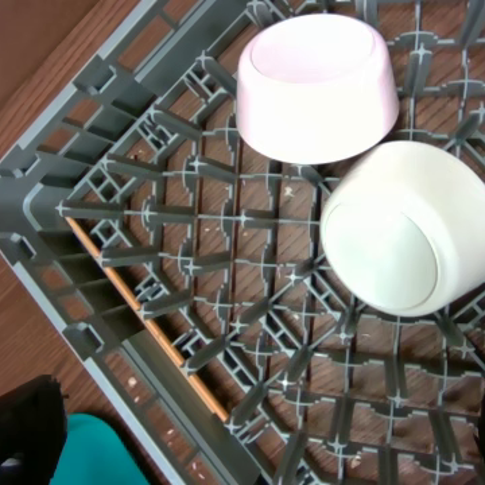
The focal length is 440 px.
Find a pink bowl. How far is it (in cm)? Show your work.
Location: (318, 92)
Opposite edges: (239, 88), (395, 88)
Size in pixels = 395 - 239 = 156 px
Physical size ≈ 10.1 cm
Depth = focal length · physical size / size in pixels = 440 · 10.1 / 156 = 28.5 cm
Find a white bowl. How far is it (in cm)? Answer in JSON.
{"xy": [411, 221], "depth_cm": 24.8}
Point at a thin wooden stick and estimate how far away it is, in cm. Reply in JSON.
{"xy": [201, 390], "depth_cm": 38.6}
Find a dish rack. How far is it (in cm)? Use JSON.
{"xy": [284, 385], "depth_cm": 38.5}
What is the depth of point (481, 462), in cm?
34.7
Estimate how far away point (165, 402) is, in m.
0.354
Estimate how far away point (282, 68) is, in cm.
27.4
